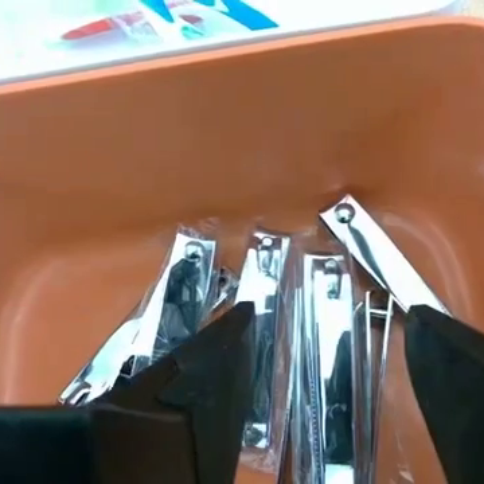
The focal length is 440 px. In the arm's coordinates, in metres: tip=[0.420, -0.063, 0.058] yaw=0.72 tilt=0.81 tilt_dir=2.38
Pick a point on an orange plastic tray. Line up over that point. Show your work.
Orange plastic tray: pixel (24, 179)
Spot straight below the gripper: (327, 348)
Gap right in the picture ≈ -0.094 m
Gap up in the picture ≈ 0.047 m
Picture right, in the arm's axes = (cos(yaw), sin(yaw)) = (cos(0.72), sin(0.72)) = (0.752, 0.659)
Picture up, in the arm's axes = (-sin(yaw), cos(yaw)) = (-0.659, 0.752)
Move = gap right × picture right + gap up × picture up = -0.094 × (0.752, 0.659) + 0.047 × (-0.659, 0.752) = (-0.102, -0.027) m
Target = tip + move = (0.420, -0.063) + (-0.102, -0.027) = (0.318, -0.090) m
Length of the move = √((-0.102)² + (-0.027)²) = 0.106 m
Lined up before the move (within 0.02 m)? 0.106 ≥ 0.02, so no
